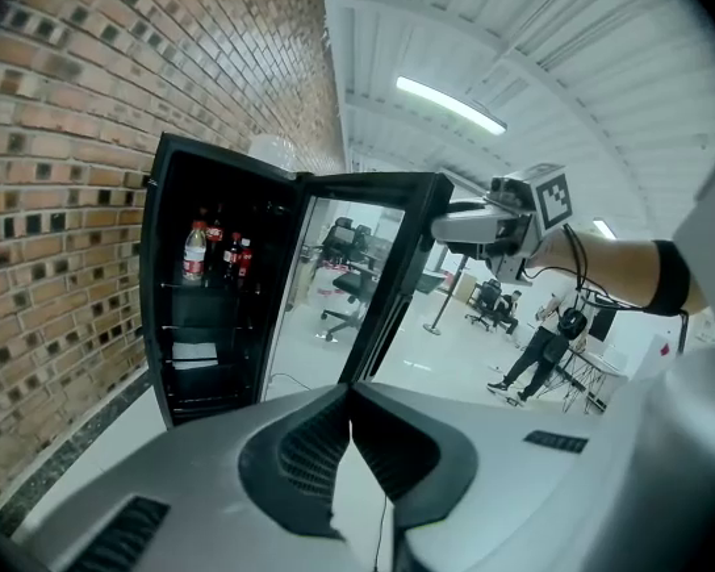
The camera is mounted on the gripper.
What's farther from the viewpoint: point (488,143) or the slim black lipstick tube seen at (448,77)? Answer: slim black lipstick tube not found
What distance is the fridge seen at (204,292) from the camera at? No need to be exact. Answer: roughly 59 cm
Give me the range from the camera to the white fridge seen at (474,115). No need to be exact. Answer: not visible
